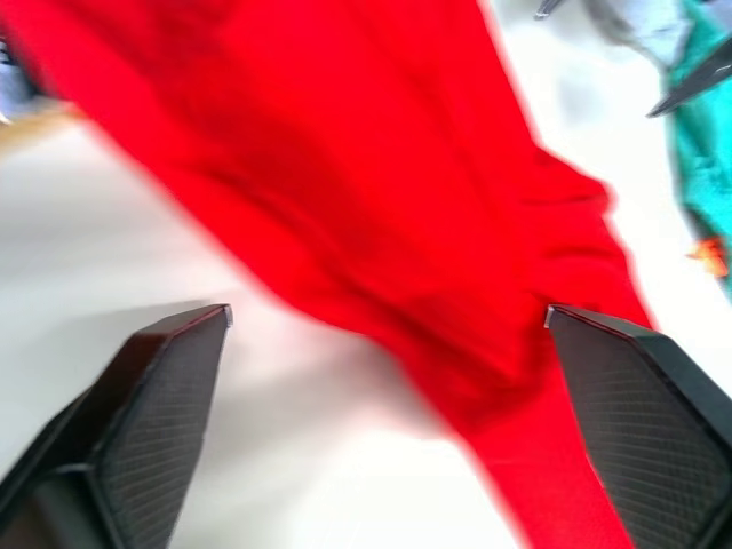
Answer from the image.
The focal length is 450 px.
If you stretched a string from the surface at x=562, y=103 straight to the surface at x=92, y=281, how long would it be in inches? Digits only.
10.0

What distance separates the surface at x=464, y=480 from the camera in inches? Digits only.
5.0

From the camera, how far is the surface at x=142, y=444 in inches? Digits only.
2.4

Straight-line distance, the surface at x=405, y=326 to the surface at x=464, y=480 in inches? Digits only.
1.9

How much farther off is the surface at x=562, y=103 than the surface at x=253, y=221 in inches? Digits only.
5.6

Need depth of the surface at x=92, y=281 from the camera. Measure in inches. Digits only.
3.6

